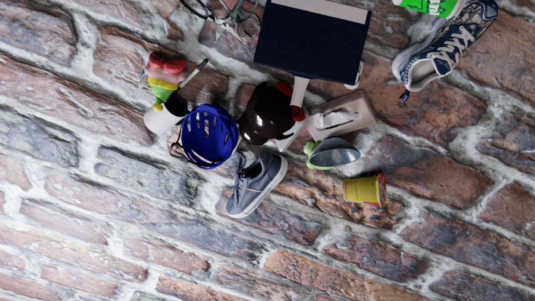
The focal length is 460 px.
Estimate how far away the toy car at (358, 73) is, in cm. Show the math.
Endpoints: (363, 61), (345, 87)
True size: about 7.7 cm
Size in the image = sqrt((363 - 345)^2 + (87 - 61)^2) = 32 px
Depth = focal length * true size / size in the image = 460 * 7.7 / 32 = 110.7 cm
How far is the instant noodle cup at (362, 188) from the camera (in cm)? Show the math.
Endpoints: (343, 189), (386, 189)
True size: about 12.7 cm
Size in the image = 386 - 343 = 43 px
Depth = focal length * true size / size in the image = 460 * 12.7 / 43 = 135.9 cm
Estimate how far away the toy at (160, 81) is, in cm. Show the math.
Endpoints: (176, 59), (155, 110)
True size: about 14.1 cm
Size in the image = sqrt((176 - 155)^2 + (110 - 59)^2) = 55 px
Depth = focal length * true size / size in the image = 460 * 14.1 / 55 = 117.9 cm
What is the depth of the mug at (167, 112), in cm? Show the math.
Endpoints: (146, 127), (185, 101)
True size: about 12.9 cm
Size in the image = sqrt((185 - 146)^2 + (127 - 101)^2) = 47 px
Depth = focal length * true size / size in the image = 460 * 12.9 / 47 = 126.3 cm
